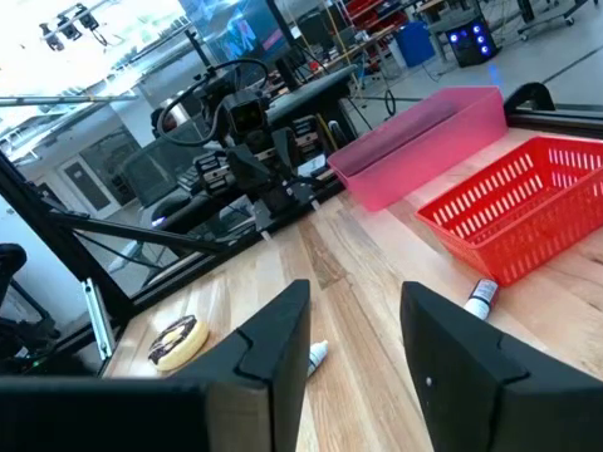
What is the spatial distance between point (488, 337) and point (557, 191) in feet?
1.321

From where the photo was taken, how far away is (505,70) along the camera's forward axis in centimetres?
397.5

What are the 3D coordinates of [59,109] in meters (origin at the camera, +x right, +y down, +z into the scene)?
(-2.621, -1.260, 4.515)

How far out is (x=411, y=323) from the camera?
0.093 meters

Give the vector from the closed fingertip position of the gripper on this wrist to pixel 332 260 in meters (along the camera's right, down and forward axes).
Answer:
(0.027, 0.027, 0.440)

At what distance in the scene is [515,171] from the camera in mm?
408

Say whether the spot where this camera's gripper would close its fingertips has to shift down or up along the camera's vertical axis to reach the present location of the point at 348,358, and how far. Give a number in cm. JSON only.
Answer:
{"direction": "down", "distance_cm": 10.1}

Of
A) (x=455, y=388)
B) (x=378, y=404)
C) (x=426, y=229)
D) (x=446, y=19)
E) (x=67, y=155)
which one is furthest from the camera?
(x=446, y=19)

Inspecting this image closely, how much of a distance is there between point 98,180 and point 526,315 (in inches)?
203.14

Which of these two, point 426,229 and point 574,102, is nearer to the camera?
point 426,229

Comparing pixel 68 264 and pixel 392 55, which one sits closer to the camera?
pixel 68 264

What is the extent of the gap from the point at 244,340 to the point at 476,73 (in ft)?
16.850

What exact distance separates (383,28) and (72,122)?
3.955m

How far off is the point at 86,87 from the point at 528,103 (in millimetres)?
4940

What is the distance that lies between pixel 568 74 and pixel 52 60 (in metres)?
4.896

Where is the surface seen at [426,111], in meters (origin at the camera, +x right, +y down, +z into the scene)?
(0.230, -0.211, 0.741)

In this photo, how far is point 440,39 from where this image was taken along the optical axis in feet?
17.795

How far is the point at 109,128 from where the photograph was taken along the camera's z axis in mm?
4698

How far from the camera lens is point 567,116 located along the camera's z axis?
503 mm

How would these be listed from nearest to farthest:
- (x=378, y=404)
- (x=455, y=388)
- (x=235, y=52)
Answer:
1. (x=455, y=388)
2. (x=378, y=404)
3. (x=235, y=52)

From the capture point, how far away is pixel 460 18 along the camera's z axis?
4.917 metres

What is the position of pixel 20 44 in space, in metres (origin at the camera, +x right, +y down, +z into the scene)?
(-2.843, -1.840, 4.233)

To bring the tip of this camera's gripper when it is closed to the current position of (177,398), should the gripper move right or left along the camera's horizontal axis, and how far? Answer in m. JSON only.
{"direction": "left", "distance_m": 0.026}

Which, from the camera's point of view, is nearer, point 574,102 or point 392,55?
point 574,102

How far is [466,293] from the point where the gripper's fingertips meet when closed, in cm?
28.2

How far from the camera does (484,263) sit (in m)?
0.315

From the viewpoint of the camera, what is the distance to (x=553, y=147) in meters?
0.385
